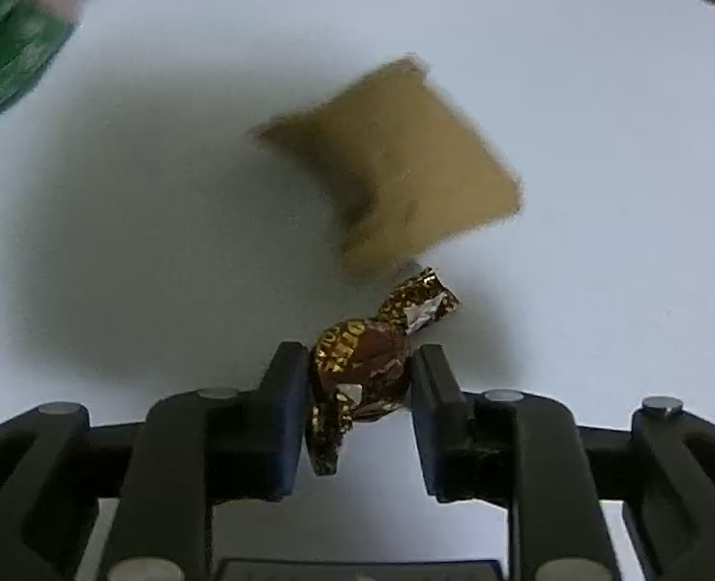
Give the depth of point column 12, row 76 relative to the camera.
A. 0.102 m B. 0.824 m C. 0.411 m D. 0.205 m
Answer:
D.
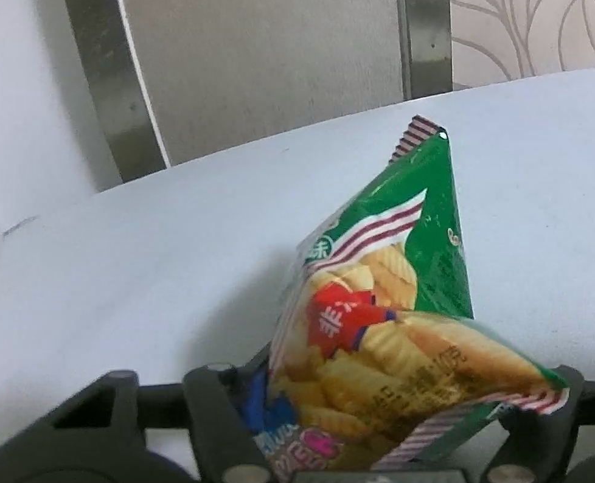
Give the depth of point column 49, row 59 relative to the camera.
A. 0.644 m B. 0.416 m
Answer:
B.
